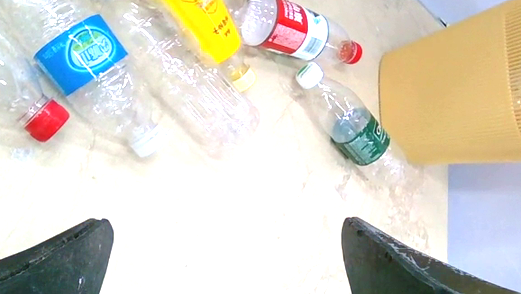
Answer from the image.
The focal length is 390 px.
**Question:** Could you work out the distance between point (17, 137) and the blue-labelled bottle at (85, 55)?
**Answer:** approximately 8.9 centimetres

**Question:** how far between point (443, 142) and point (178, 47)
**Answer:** approximately 44.4 centimetres

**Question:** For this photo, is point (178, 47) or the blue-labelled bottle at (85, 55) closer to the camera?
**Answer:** the blue-labelled bottle at (85, 55)

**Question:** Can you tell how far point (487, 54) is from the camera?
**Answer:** approximately 54.9 centimetres

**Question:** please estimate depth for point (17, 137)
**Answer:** approximately 30.5 centimetres

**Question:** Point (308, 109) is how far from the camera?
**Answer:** approximately 55.1 centimetres

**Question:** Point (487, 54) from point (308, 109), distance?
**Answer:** approximately 25.6 centimetres

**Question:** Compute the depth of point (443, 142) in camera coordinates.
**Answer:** approximately 60.6 centimetres

